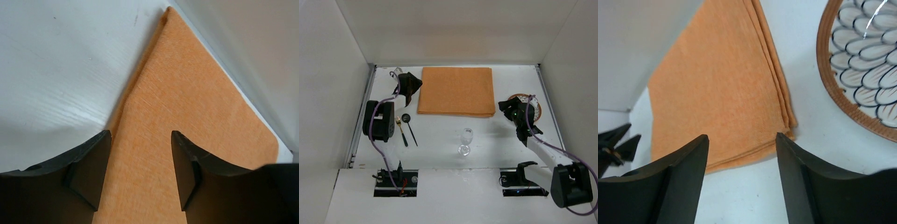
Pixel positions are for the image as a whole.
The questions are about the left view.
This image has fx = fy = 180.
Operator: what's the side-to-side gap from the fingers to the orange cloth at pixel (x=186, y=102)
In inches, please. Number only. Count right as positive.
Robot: +2.4
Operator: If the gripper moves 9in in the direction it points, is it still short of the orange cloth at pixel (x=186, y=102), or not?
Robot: No.
